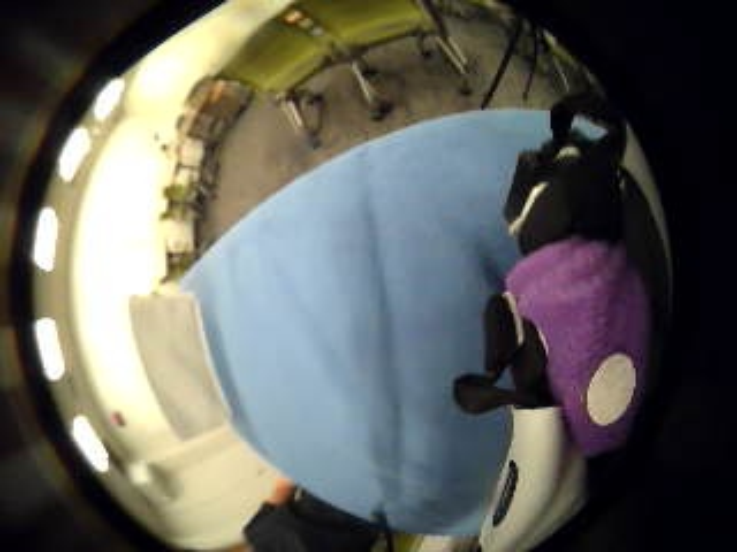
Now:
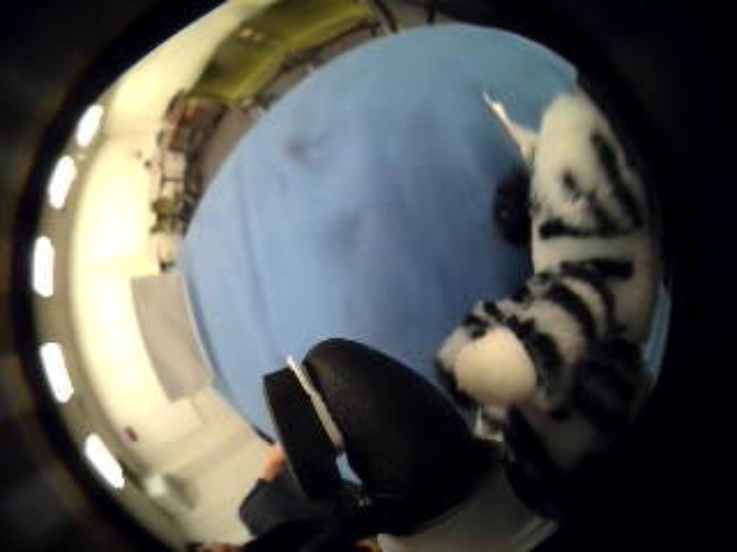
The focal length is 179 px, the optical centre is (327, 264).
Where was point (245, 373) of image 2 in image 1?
[300, 455]
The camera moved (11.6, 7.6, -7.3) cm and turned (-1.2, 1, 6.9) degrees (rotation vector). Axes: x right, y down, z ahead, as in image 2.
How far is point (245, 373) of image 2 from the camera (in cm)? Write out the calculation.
In image 1: (300, 455)
Lens distortion: too large to triangulate
Depth by eye ≈ 22.6 cm
